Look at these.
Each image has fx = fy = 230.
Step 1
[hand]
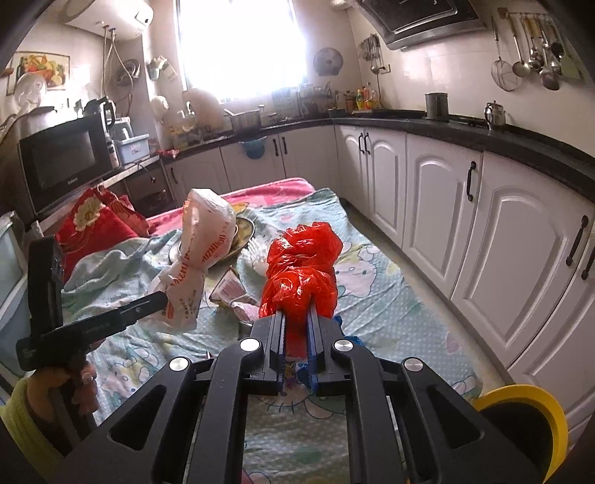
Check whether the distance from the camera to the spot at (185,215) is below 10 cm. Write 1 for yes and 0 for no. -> 0
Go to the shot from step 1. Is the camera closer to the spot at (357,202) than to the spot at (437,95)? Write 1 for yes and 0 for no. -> 0
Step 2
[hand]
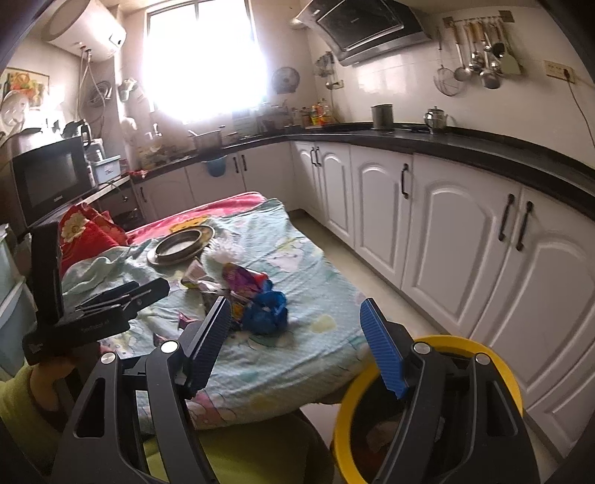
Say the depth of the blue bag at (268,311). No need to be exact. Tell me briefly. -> I'd say 30 cm.
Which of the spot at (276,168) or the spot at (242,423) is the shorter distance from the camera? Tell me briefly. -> The closer one is the spot at (242,423).
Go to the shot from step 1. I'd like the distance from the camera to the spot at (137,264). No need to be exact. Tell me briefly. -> About 44 cm.
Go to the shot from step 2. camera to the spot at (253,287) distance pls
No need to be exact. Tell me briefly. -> About 33 cm from the camera.
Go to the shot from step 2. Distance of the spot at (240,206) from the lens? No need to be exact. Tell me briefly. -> 78 cm, roughly.
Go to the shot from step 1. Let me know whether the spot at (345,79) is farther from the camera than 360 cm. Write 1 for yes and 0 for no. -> 0
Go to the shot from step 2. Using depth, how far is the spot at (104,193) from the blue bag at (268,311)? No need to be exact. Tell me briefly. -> Around 125 cm.
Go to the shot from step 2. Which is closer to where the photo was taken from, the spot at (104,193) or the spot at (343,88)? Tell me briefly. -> That would be the spot at (104,193).
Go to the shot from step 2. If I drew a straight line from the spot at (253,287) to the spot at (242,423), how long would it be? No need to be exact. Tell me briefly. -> It's about 20 cm.
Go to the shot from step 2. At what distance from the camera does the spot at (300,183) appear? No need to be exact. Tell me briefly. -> Roughly 178 cm from the viewpoint.
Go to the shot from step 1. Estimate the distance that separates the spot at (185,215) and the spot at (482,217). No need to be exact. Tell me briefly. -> The distance is about 75 cm.
